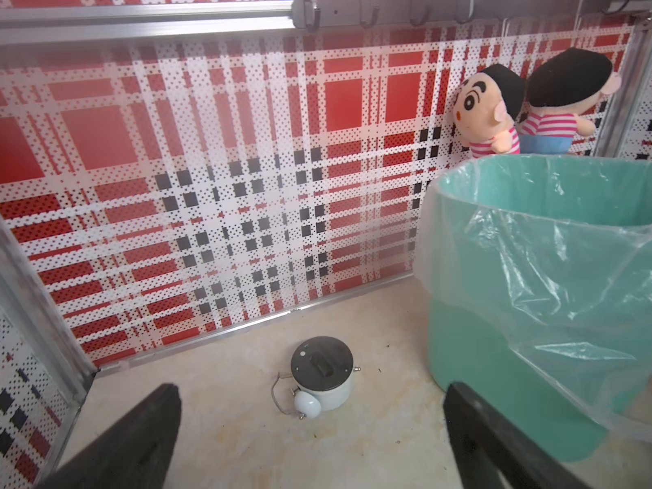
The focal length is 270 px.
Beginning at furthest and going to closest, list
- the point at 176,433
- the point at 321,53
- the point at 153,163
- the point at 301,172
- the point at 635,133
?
1. the point at 635,133
2. the point at 301,172
3. the point at 321,53
4. the point at 153,163
5. the point at 176,433

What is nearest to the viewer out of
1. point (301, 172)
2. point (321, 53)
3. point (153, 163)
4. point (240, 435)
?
point (240, 435)

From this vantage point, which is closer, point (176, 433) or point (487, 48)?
point (176, 433)

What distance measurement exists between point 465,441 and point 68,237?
1.711 feet

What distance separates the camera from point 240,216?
1.570 feet

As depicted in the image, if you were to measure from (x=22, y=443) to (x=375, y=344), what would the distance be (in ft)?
1.680

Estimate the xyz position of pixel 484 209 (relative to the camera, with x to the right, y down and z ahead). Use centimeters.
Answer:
(13.5, -2.9, 24.4)

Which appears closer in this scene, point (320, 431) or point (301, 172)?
point (320, 431)

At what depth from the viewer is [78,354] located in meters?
0.446

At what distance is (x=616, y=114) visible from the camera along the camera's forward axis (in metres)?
0.685

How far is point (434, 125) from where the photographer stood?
21.83 inches

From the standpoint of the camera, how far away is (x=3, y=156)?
0.321m

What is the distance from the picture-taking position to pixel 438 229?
0.293 meters

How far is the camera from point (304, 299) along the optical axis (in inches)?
24.05

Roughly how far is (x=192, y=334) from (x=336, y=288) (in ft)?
1.033

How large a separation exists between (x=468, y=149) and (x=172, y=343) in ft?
2.322

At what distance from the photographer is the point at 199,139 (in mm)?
403

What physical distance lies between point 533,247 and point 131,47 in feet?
1.578

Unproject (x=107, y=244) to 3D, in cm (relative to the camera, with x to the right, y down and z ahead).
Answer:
(-34.1, 0.0, 40.9)

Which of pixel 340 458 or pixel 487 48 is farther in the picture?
pixel 487 48

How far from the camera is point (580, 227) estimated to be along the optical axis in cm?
20.5

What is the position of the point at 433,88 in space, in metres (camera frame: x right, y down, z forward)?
(0.198, -0.270, 0.518)

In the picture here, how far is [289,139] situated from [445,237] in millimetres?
296
